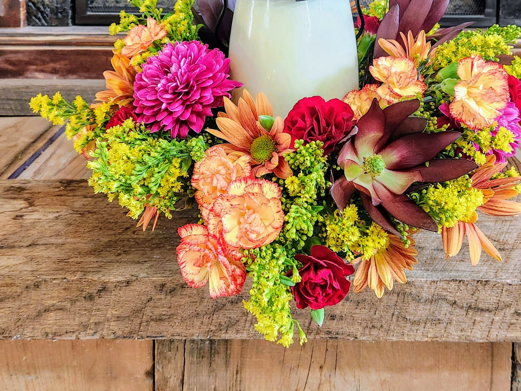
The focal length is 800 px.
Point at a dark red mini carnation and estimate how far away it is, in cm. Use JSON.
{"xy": [320, 121], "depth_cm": 58.6}
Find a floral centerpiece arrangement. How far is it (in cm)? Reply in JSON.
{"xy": [309, 154], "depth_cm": 57.0}
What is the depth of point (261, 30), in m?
0.639
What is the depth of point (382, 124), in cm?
57.0
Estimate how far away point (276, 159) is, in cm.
57.8
